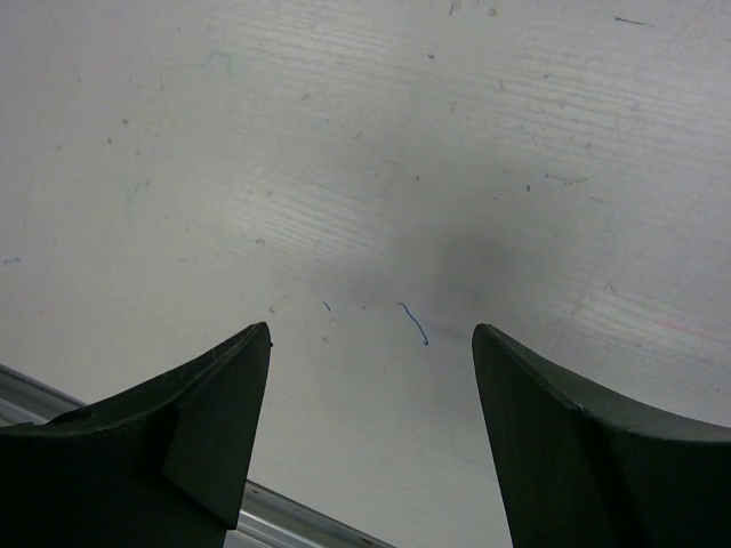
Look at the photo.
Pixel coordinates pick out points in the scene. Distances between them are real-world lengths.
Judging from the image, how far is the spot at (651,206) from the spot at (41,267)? Approximately 33cm
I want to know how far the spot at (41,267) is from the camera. Approximately 27cm
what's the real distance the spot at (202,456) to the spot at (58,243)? Approximately 24cm
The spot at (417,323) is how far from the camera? Approximately 21cm
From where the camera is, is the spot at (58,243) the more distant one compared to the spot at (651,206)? Yes
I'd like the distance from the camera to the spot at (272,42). Approximately 20cm
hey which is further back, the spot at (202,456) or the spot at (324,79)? The spot at (324,79)
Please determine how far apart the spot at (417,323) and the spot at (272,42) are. Approximately 14cm
